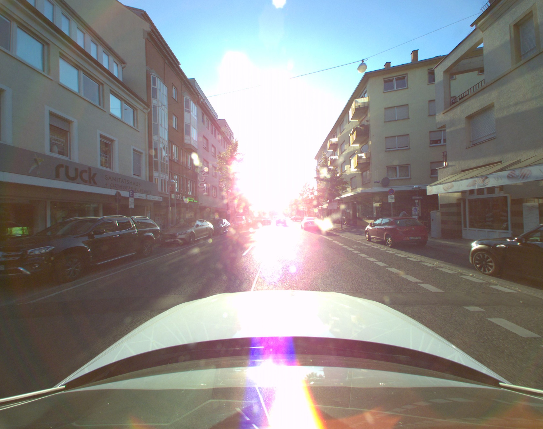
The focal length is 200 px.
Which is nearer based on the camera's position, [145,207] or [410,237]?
[410,237]

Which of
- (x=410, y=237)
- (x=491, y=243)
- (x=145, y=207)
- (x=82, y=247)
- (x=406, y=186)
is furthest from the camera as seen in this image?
(x=406, y=186)

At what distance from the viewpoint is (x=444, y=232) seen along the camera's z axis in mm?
12379

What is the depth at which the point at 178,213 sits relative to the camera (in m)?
19.7

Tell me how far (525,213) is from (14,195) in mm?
19587

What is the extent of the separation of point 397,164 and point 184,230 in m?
21.1

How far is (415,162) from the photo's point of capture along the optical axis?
2058 cm

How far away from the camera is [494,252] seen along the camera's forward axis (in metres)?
4.96

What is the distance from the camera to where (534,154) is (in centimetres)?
792

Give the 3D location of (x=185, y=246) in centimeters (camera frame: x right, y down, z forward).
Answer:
(-490, 181, 1112)

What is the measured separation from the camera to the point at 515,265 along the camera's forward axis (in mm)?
4588

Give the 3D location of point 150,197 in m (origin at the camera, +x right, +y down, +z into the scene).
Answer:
(-8.39, -1.09, 13.68)

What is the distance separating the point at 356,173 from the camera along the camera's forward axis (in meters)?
26.3

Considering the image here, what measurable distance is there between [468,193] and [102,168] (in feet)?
66.5

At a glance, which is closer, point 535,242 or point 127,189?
point 535,242

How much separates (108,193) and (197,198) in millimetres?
13916

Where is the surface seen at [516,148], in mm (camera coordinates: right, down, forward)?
(10116, -2676, 8520)

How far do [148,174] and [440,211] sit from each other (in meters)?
19.9

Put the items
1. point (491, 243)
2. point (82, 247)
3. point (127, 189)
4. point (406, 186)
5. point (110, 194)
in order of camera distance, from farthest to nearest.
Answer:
1. point (406, 186)
2. point (127, 189)
3. point (110, 194)
4. point (82, 247)
5. point (491, 243)

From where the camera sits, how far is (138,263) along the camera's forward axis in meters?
7.28

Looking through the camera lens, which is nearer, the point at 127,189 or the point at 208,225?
the point at 127,189

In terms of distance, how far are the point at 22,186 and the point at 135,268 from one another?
5547 millimetres

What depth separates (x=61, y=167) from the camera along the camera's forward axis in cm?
821
